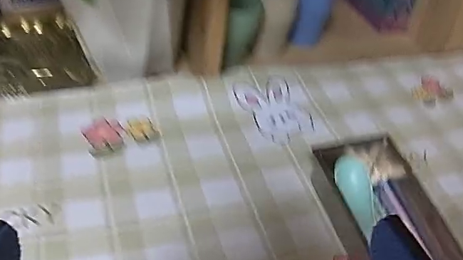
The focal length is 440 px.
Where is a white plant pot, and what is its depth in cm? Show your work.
Location: (125, 25)
Edges: (78, 33), (169, 10)
Size in pixels = √((169 - 78)² + (33 - 10)²) = 94 px
Real size ≈ 11.2 cm
Depth = focal length × real size / size in pixels = 440 × 11.2 / 94 = 52.4 cm
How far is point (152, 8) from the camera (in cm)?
47.7
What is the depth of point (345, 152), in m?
0.419
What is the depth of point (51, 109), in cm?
49.2
